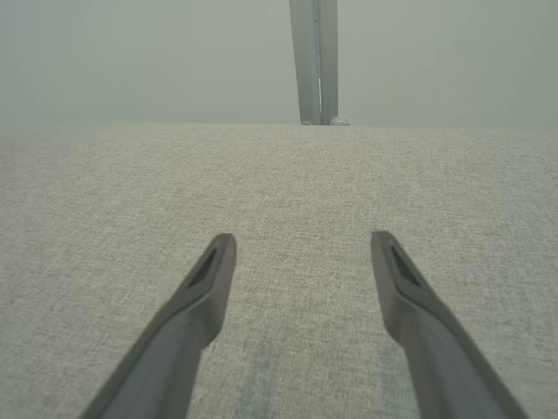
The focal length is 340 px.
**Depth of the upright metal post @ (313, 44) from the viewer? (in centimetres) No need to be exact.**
56

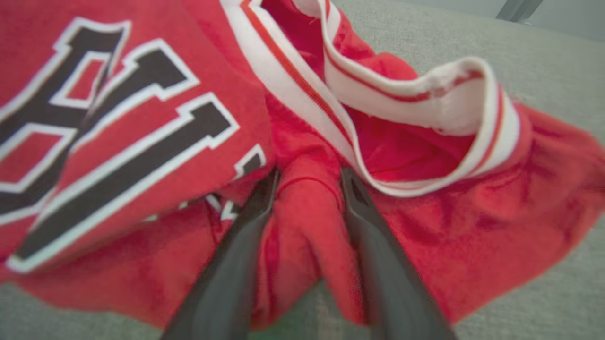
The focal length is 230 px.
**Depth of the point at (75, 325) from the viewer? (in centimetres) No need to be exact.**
8

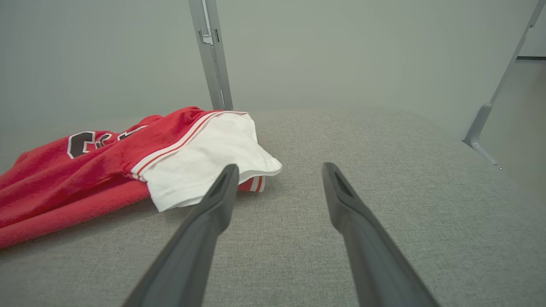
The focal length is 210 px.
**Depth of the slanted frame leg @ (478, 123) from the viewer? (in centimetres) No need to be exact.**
79

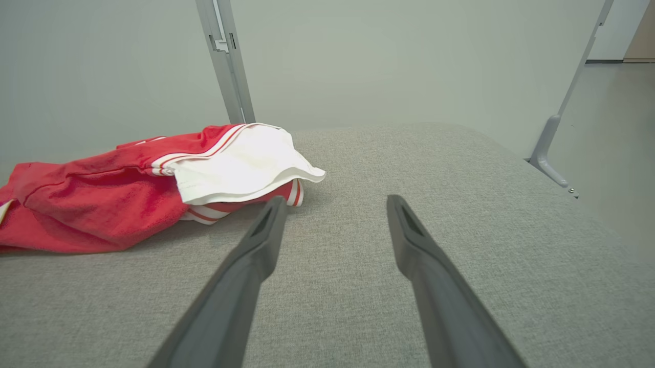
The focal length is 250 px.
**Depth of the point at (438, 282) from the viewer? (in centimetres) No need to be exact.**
7

